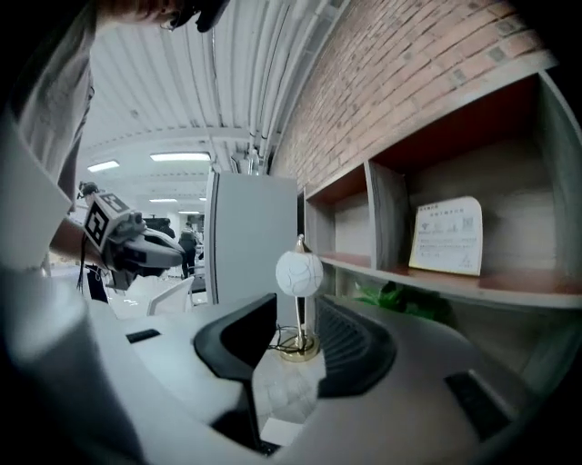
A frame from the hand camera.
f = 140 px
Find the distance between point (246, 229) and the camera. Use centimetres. around 77.7 cm
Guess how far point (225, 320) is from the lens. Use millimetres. around 58 mm
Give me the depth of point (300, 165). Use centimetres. around 104.9 cm
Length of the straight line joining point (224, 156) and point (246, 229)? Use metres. around 2.945 m
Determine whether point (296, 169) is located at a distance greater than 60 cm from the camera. yes
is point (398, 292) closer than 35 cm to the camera yes
